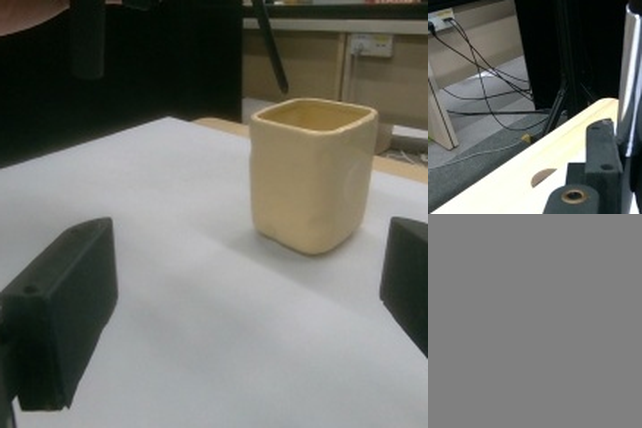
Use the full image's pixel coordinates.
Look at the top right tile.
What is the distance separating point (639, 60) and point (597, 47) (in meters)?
1.327

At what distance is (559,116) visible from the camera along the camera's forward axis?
1503mm

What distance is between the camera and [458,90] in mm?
2429

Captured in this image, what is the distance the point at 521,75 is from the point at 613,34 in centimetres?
107.4

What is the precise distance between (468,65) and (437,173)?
0.547 metres

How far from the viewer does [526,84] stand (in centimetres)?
211.6

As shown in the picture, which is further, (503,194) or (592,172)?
(503,194)

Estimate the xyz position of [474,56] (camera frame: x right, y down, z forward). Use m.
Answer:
(-0.289, -0.248, 1.684)

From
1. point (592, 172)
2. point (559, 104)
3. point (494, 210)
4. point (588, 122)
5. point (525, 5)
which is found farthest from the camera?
point (559, 104)

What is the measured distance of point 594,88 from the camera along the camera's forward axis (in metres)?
1.472

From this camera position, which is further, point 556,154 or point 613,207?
point 556,154

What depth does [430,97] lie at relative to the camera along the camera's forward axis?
5.330 feet

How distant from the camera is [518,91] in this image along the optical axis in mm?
2076

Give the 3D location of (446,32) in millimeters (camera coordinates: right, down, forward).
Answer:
(-389, -333, 1568)

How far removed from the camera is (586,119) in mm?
574

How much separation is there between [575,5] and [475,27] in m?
0.563

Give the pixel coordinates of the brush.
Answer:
(639,69)

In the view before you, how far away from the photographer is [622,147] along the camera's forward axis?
0.090 metres
